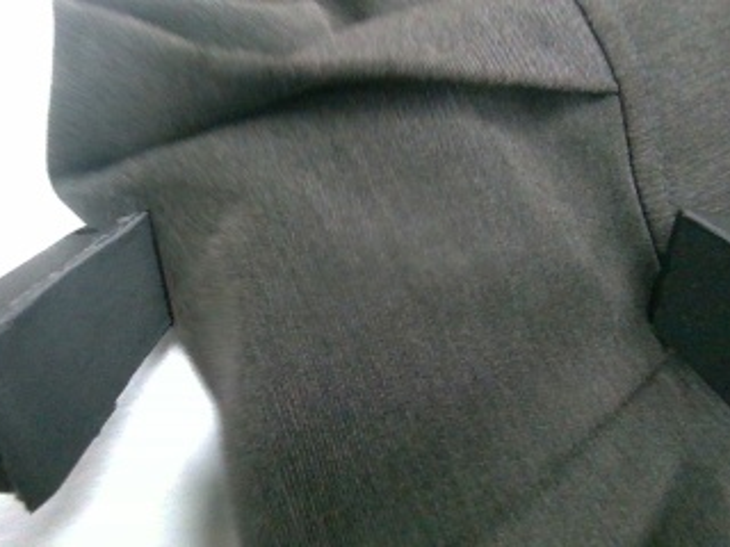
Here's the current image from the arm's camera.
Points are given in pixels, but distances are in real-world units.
the spot at pixel (x=642, y=322)–the spot at pixel (x=119, y=117) distance	108 mm
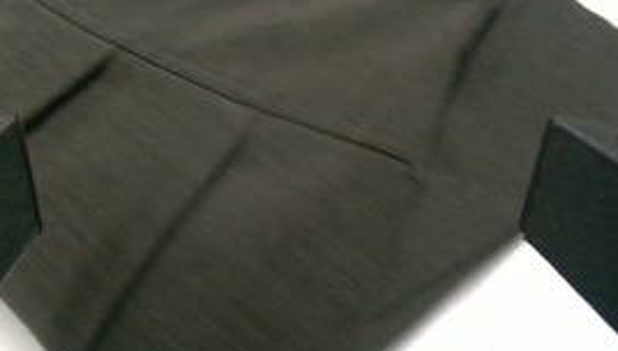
the spot at pixel (x=605, y=84)–the spot at pixel (x=47, y=197) distance	212 mm
